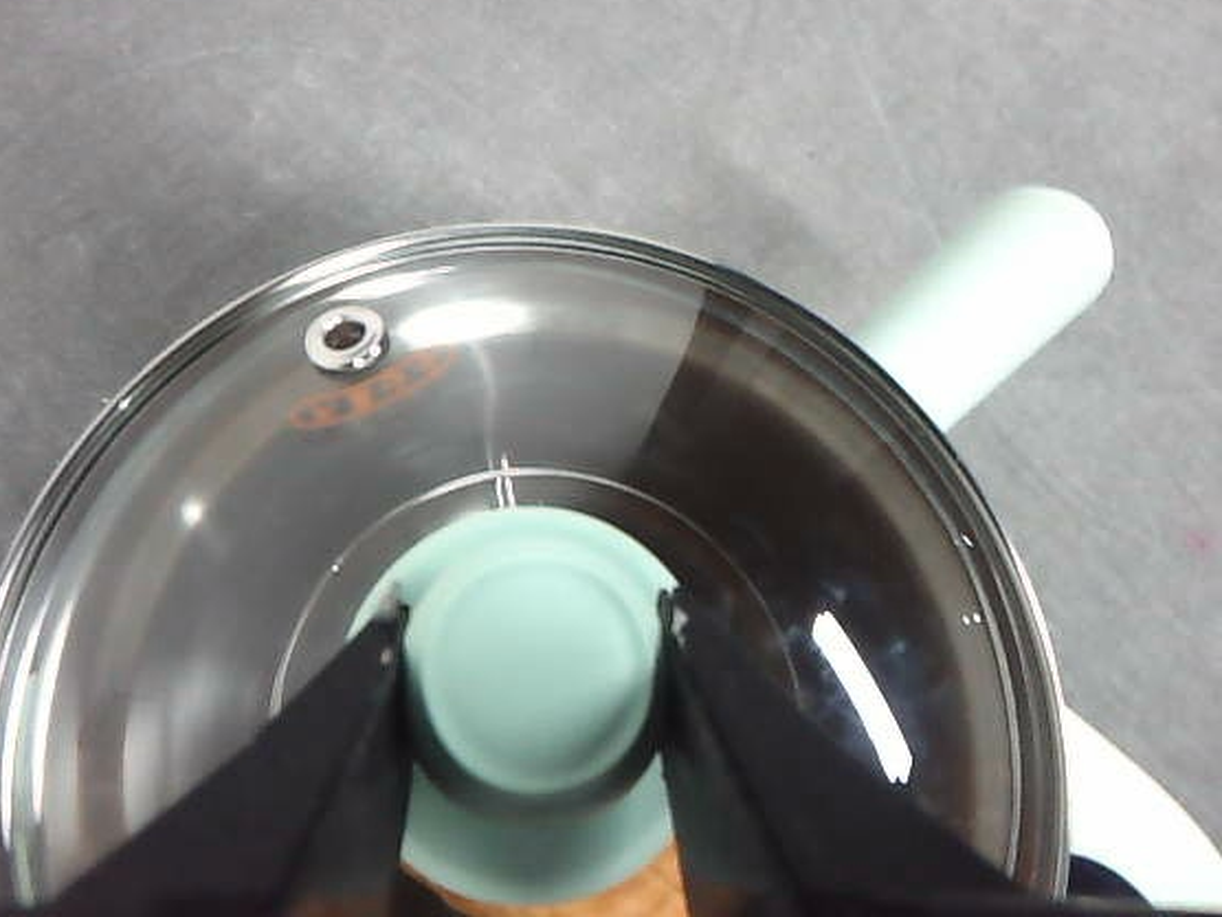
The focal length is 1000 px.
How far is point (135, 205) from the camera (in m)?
0.343
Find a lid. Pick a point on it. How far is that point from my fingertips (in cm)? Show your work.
Where the fingertips would meet: pixel (543, 630), depth ≈ 12.3 cm
Lid: pixel (315, 445), depth ≈ 18.1 cm
Forward = object depth - fingertip depth = 18.1 - 12.3 = 5.8 cm
Right of the fingertips ≈ -4.1 cm
Down from the fingertips ≈ -2.0 cm
Distance = sqrt(forward^2 + right^2 + down^2) = sqrt(5.8^2 + (-4.1)^2 + (-2.0)^2) = 7.4 cm
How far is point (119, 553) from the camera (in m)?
0.164
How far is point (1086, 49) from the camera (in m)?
0.394
